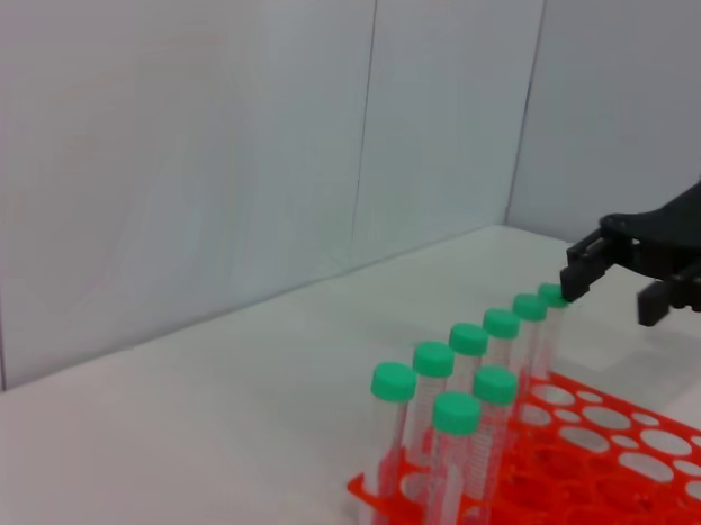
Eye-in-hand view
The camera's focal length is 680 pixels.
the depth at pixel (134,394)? 498 millimetres
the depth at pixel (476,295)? 757 millimetres
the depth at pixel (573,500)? 352 millimetres
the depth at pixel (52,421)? 457 millimetres
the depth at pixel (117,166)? 514 millimetres
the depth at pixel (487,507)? 341 millimetres
